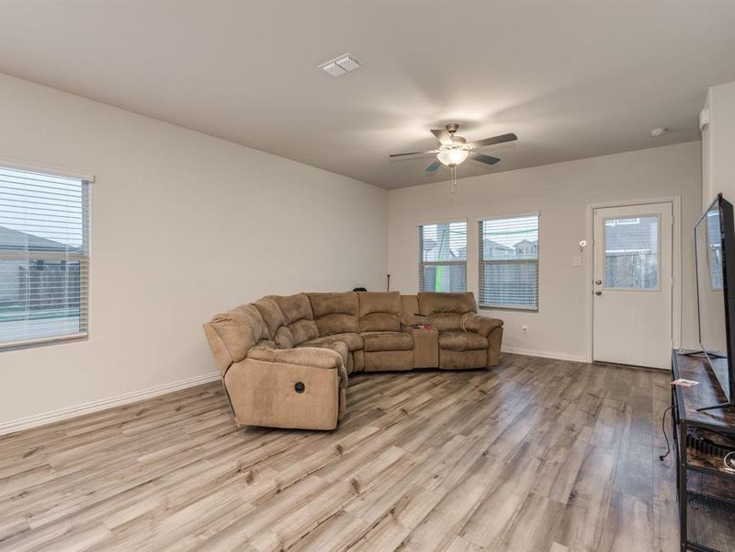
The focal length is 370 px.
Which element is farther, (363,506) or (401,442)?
(401,442)

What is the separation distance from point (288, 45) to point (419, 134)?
2057 millimetres

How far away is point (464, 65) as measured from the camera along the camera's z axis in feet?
9.26

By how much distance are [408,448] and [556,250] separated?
398 centimetres

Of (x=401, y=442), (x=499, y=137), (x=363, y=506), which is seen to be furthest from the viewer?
(x=499, y=137)

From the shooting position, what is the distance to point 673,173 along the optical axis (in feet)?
15.3

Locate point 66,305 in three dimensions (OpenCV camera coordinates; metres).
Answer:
(-2.64, 0.26, 3.16)

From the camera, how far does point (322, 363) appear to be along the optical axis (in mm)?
2947

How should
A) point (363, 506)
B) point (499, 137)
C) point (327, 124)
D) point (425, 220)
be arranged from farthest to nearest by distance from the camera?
point (425, 220) > point (327, 124) > point (499, 137) > point (363, 506)

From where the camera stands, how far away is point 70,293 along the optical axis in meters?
3.19

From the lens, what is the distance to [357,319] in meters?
5.22

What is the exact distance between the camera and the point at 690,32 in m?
2.48

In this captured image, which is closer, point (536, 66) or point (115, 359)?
point (536, 66)

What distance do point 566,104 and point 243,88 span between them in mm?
2870

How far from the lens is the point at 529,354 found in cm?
566

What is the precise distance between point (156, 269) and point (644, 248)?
5777 mm

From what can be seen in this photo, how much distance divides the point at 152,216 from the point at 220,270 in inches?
36.5

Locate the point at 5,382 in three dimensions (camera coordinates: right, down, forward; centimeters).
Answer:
(-283, 83, 280)

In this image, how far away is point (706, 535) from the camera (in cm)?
188

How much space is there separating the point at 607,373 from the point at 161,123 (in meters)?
5.82

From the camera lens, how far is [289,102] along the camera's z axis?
133 inches

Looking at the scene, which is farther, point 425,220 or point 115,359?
point 425,220

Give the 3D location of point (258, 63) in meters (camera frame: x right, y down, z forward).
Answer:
(-0.81, -1.57, 2.75)
